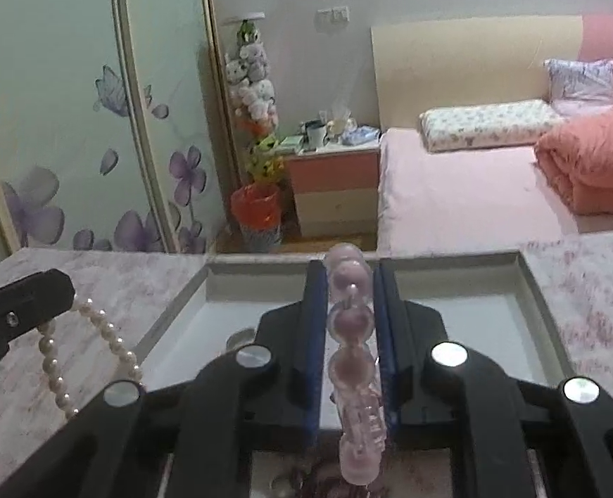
Q: what's the gap in depth from the tray at pixel [535, 307] to the point at [349, 223]
Roughly is fine.
A: Around 73 inches deeper.
Q: Where along the depth axis is the point at [386, 72], counting from the camera? Roughly is fine.
A: I'd say 81 inches.
Q: Please tell me the depth of the point at [4, 5] as seen from the camera. Roughly is fine.
A: About 34 inches.
Q: Give me the range from the camera to the point at [526, 390]. Roughly is fine.
A: About 3 inches from the camera.
Q: Out of the point at [467, 9] and the point at [529, 414], which is closer in?
A: the point at [529, 414]
Q: What distance separates the point at [127, 105] from the camera? Roughly is fine.
A: It's 60 inches away.
Q: What's the length of the vector from the tray at pixel [535, 307] to the point at [4, 5]? Roughly is fine.
A: Best guess: 54 inches.
